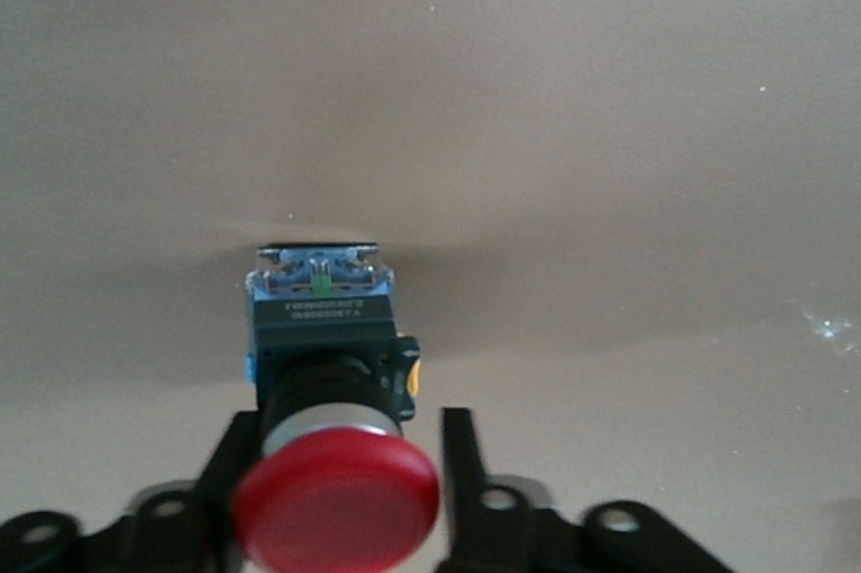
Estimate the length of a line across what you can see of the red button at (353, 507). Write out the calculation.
True size ≈ 3.7 cm
Opposite edges: (234, 507), (436, 507)
Size in the image = 436 − 234 = 202 px
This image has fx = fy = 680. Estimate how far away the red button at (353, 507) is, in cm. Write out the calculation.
Distance from the camera = focal length × true size ÷ size in the image = 680 × 3.7 ÷ 202 = 12.5 cm
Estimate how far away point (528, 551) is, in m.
0.101
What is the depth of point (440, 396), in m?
0.210
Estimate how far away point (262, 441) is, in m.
0.132
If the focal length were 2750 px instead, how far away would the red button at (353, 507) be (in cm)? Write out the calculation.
Distance from the camera = focal length × true size ÷ size in the image = 2750 × 3.7 ÷ 202 = 50.4 cm
